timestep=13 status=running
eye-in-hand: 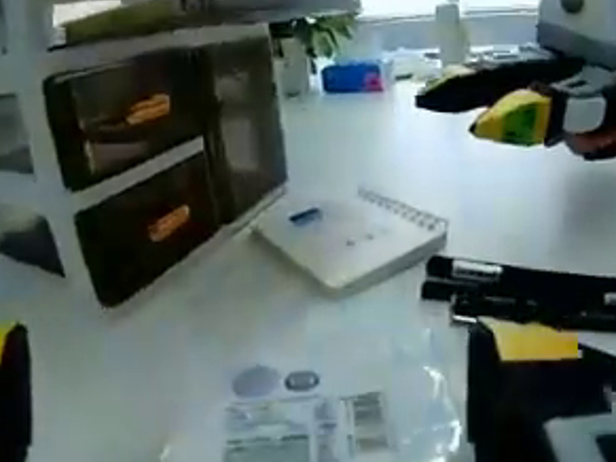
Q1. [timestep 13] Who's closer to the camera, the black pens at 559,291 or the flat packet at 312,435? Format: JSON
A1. {"estimate": "flat packet"}

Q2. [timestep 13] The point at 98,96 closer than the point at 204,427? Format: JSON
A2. {"estimate": false}

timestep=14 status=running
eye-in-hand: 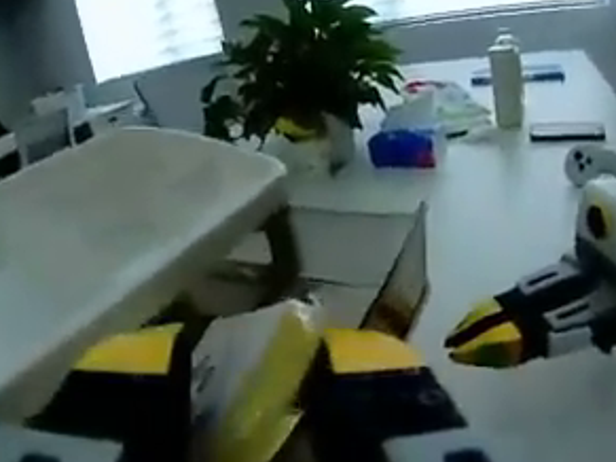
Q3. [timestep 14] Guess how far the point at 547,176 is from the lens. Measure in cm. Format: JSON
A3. {"estimate_cm": 67.1}

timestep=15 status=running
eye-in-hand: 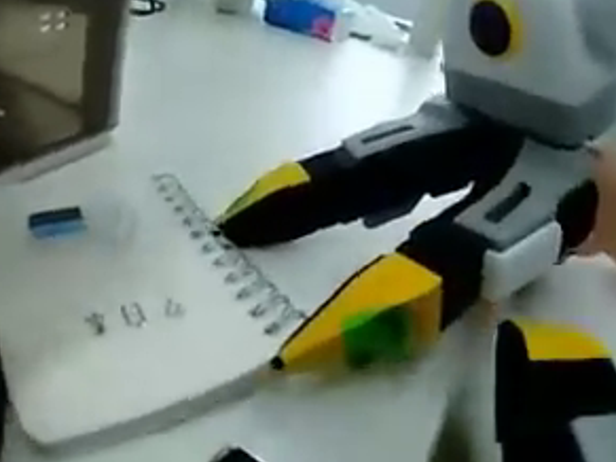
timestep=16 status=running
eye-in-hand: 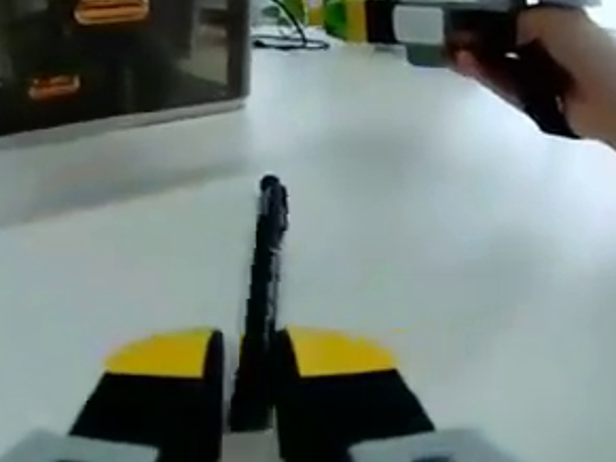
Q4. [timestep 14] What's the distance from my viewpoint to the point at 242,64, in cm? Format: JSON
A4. {"estimate_cm": 84.8}

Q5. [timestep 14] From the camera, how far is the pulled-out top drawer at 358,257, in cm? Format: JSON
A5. {"estimate_cm": 28.1}

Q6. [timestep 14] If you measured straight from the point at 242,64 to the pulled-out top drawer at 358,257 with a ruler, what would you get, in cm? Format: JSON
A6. {"estimate_cm": 68.7}

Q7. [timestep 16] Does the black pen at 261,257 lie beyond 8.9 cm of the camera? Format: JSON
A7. {"estimate": true}

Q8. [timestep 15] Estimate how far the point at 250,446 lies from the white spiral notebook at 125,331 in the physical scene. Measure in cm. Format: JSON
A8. {"estimate_cm": 4.9}

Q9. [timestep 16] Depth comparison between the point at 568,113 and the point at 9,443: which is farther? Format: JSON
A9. {"estimate": "point at 568,113"}

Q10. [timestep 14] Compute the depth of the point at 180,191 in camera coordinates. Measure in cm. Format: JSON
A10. {"estimate_cm": 26.3}

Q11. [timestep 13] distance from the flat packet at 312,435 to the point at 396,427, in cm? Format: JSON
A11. {"estimate_cm": 3.1}

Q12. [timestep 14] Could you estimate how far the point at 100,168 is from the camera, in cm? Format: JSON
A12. {"estimate_cm": 28.2}

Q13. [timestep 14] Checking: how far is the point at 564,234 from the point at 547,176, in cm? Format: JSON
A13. {"estimate_cm": 18.2}

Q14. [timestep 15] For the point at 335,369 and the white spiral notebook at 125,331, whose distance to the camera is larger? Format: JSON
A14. {"estimate": "point at 335,369"}

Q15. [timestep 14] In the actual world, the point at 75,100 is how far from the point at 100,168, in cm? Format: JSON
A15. {"estimate_cm": 282.0}

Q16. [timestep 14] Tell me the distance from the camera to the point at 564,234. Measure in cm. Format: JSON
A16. {"estimate_cm": 52.6}

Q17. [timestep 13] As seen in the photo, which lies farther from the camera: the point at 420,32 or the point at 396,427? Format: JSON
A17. {"estimate": "point at 420,32"}

